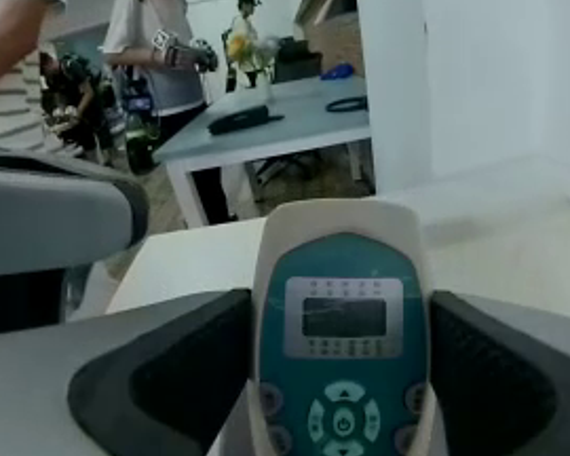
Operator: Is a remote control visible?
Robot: Yep
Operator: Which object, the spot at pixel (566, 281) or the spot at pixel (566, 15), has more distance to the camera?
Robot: spot at pixel (566, 15)
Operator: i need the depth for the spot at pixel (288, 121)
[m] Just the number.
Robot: 0.964
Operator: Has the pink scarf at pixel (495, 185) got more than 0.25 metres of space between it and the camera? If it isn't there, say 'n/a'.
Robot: n/a
